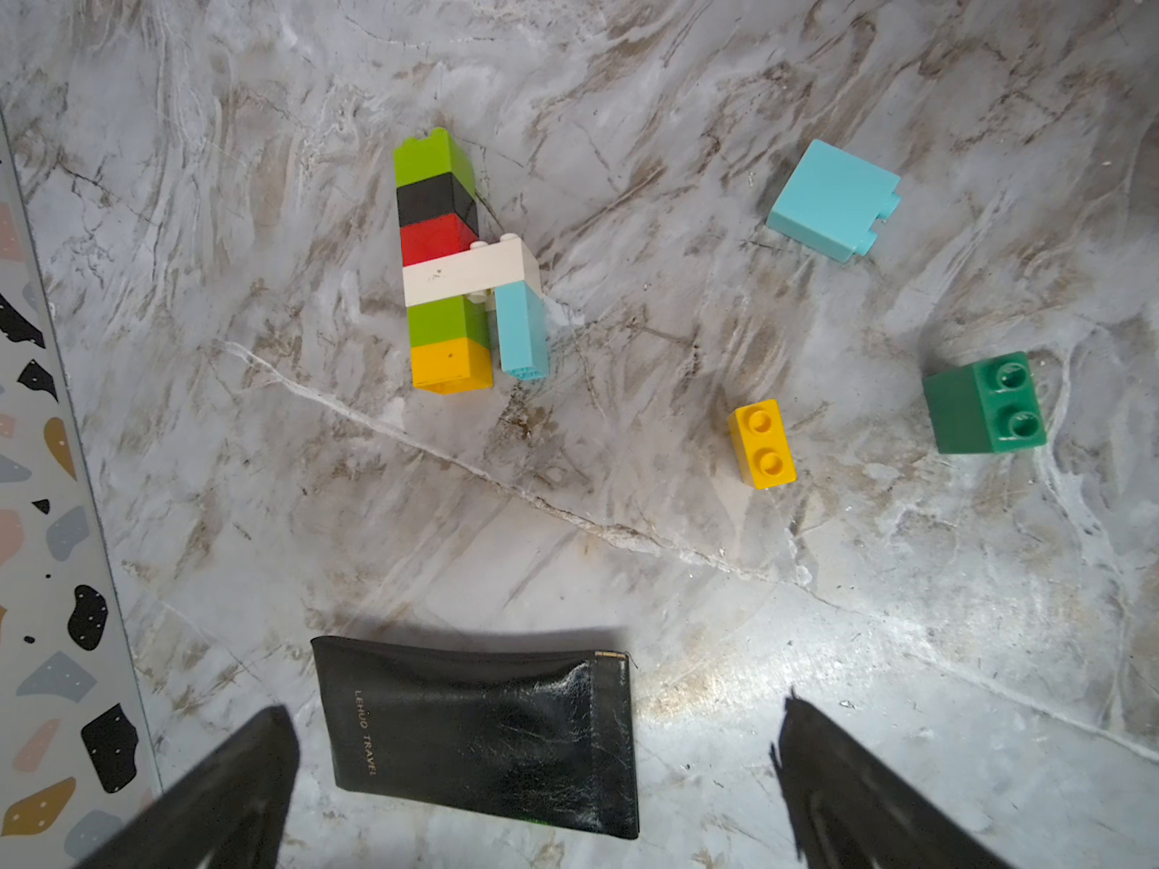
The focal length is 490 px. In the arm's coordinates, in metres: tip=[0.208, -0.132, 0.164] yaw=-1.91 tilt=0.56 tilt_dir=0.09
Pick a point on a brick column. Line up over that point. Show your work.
Brick column: at (447, 263)
Where the gripper would land: (615, 566)
Offset right in the image ≈ -0.078 m
Offset up in the image ≈ 0.144 m
Image right, in the arm's axes = (cos(yaw), sin(yaw)) = (cos(-1.91), sin(-1.91)) = (-0.333, -0.943)
Image up, in the arm's axes = (-sin(yaw), cos(yaw)) = (0.943, -0.333)
Move = offset right * image right + offset up * image up = -0.078 * (-0.333, -0.943) + 0.144 * (0.943, -0.333) = (0.162, 0.026) m
Goal = tip + move = (0.208, -0.132) + (0.162, 0.026) = (0.370, -0.106) m
Distance to move = sqrt(0.162^2 + 0.026^2) = 0.164 m
Lined up before the move (within 0.02 m)? 0.164 >= 0.02, so no
